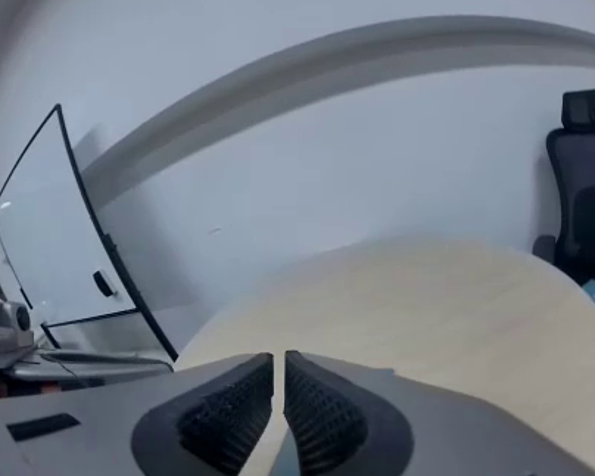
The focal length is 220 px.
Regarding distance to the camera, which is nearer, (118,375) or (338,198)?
(118,375)

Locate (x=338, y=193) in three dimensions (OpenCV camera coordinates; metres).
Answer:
(0.175, -0.190, 0.947)

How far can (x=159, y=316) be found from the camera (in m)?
1.210

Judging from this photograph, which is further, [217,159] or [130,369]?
[217,159]

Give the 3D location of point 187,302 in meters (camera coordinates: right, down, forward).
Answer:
(-0.626, 0.376, 1.160)

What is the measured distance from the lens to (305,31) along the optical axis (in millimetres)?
618

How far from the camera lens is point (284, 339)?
21.63 inches

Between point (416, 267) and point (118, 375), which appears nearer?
point (118, 375)

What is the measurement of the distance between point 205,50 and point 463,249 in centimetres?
115.0

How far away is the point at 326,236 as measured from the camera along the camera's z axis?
100.5 centimetres

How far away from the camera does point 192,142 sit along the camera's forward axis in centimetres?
90.7

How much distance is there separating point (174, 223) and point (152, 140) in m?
0.429

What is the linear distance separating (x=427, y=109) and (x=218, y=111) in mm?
907

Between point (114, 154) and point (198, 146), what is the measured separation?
44.2 cm

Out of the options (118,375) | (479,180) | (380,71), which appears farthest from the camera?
(479,180)

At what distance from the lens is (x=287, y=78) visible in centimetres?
81.5

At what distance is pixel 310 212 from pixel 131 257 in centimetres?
105.5

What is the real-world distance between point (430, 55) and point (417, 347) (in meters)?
1.127

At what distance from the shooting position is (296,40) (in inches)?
24.79

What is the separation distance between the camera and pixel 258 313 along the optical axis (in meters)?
0.716

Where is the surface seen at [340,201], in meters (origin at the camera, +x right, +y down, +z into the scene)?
(0.189, -0.159, 0.955)

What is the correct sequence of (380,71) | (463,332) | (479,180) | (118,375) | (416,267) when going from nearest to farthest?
(118,375) → (463,332) → (416,267) → (380,71) → (479,180)

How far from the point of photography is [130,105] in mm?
706
